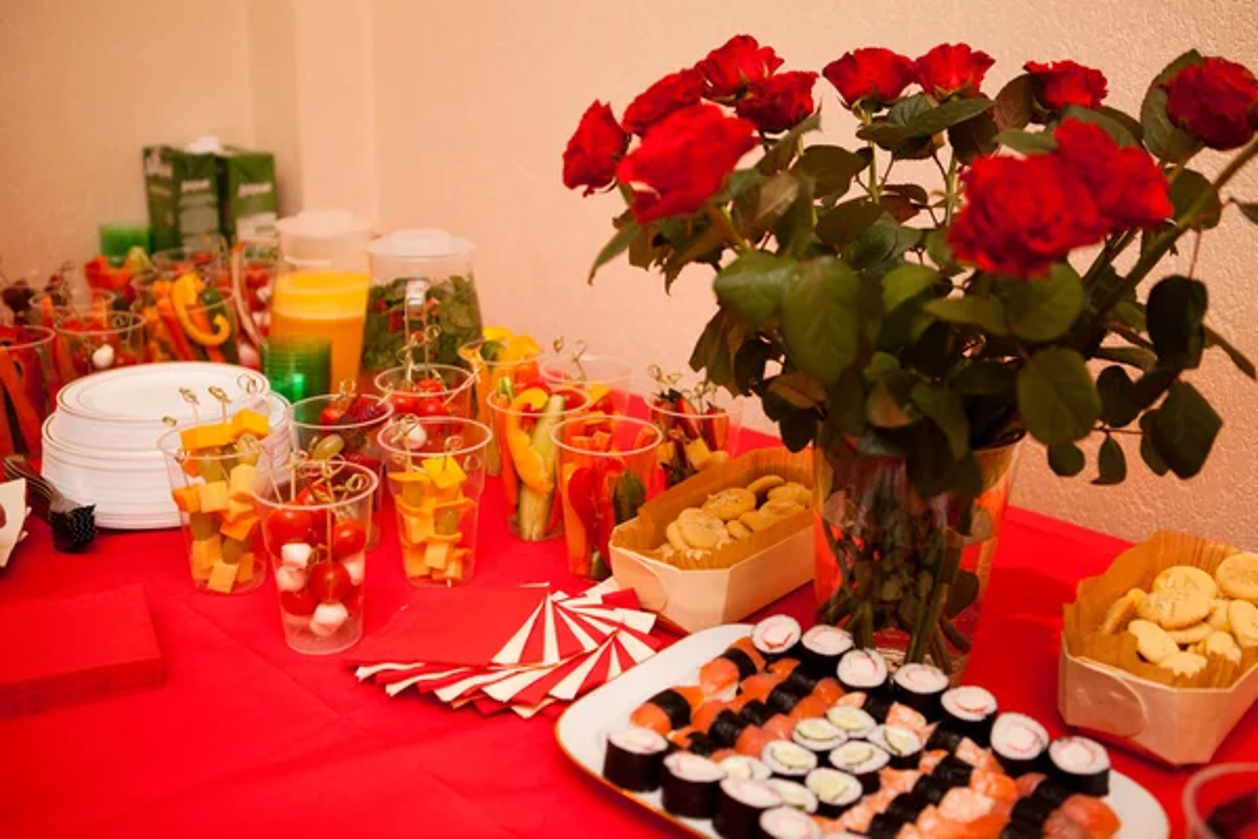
The nearer to the camera, of the dispenser lid @ (x=420, y=244) and the red rose bouquet, is the red rose bouquet.
Judging by eye, the fruit cup @ (x=317, y=548) is 117.0 centimetres from the camera.
The estimated depth of the glass vase from the camera is 110.9 centimetres.
Straight-line distance, the paper tray of cracker @ (x=722, y=540) to the point at (x=680, y=703): 18.9 centimetres.
Looking through the camera, the point at (x=680, y=703) is about 106.1 centimetres away.
